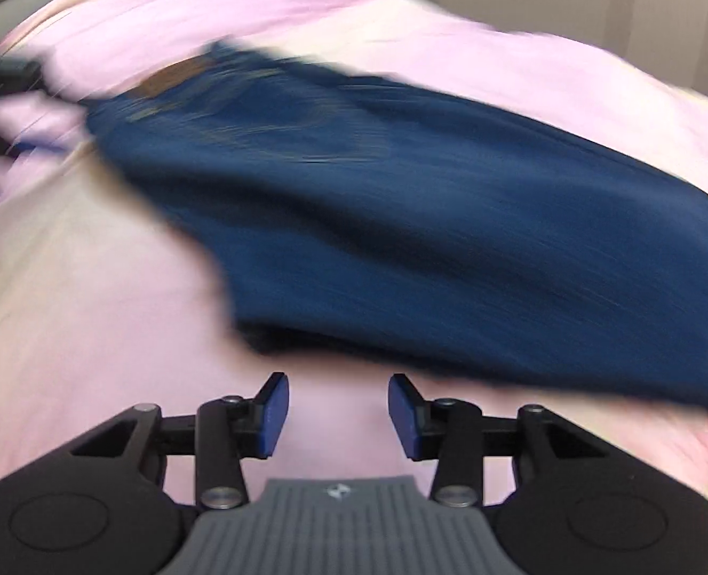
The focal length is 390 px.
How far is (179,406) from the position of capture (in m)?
0.16

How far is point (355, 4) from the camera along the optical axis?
0.55m

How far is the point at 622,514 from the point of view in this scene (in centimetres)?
4.5

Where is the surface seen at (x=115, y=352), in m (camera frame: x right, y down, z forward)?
(-0.121, 0.033, 0.175)

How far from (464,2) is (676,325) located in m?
1.77

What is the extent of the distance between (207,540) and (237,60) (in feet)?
1.33

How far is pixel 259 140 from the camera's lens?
10.58 inches

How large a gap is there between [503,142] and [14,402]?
362mm

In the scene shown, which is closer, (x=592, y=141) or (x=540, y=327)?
(x=540, y=327)

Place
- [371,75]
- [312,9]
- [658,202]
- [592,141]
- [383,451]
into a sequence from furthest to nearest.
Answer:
1. [312,9]
2. [371,75]
3. [592,141]
4. [658,202]
5. [383,451]

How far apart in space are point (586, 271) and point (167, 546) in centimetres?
19.5

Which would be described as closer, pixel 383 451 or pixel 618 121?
pixel 383 451

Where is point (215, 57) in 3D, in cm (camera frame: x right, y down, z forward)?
(-14.0, -23.6, 34.2)

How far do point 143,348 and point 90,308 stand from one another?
0.05 m

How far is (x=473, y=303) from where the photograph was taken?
174 millimetres

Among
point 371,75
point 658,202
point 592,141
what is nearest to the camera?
point 658,202

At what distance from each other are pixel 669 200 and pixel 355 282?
0.771ft

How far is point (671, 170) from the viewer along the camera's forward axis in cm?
24.3

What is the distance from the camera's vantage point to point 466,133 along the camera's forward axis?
0.27 m

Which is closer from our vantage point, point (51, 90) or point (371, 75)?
point (51, 90)

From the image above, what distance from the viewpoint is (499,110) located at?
0.29 meters

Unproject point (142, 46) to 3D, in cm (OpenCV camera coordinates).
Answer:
(-28.4, -32.8, 41.0)

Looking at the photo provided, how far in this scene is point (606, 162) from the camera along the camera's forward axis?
24.8cm
